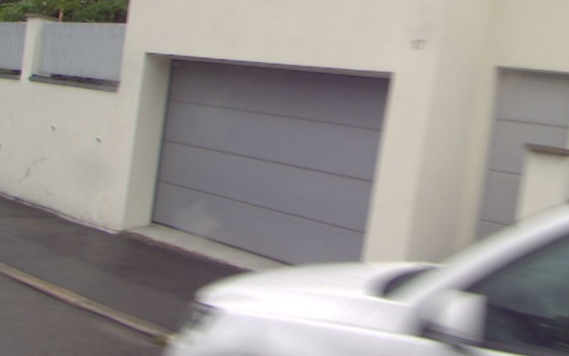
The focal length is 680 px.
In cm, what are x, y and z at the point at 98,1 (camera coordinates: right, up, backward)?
(-452, 419, -1723)

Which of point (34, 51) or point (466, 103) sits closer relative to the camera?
point (466, 103)

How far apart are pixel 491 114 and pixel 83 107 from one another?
238 inches

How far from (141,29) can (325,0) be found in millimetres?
3157

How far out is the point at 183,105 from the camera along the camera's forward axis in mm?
9545

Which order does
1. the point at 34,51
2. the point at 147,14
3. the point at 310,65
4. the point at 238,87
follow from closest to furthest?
the point at 310,65 < the point at 238,87 < the point at 147,14 < the point at 34,51

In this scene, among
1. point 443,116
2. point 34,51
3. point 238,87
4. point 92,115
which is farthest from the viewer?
point 34,51

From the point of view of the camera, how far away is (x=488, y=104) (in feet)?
24.0

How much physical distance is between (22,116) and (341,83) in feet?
20.6

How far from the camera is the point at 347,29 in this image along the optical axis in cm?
720

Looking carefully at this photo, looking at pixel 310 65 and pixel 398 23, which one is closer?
pixel 398 23

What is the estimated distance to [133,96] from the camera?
376 inches

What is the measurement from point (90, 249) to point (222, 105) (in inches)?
93.1

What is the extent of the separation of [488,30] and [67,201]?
6674 mm

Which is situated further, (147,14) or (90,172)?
(90,172)

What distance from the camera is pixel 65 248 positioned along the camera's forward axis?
8249 millimetres

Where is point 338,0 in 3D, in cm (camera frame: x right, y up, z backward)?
(59, 185, -731)

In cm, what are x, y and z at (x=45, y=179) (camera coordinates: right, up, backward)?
(-371, -1, -1112)

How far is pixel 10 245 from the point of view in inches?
321

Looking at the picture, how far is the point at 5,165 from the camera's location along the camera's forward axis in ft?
39.8

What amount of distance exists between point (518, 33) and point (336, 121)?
221cm

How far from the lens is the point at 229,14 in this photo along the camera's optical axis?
839 centimetres

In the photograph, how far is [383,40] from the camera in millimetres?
6878
